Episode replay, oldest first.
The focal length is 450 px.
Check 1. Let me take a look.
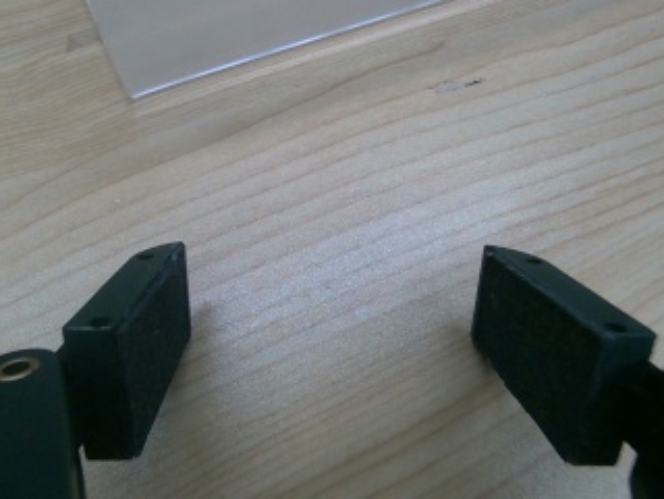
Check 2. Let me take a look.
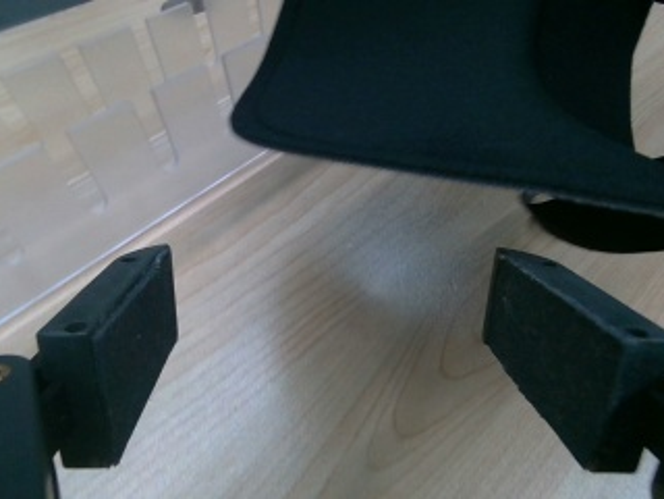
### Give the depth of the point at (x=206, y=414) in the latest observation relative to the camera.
6.3 inches

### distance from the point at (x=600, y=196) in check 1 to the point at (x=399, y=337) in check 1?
2.9 inches

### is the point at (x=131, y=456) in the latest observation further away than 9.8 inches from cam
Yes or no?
No

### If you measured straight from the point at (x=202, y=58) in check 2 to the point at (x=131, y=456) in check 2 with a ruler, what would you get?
8.7 inches

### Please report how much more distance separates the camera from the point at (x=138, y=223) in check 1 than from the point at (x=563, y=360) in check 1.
1.8 inches

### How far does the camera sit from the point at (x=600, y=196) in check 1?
5.2 inches

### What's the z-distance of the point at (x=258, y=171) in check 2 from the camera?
9.8 inches

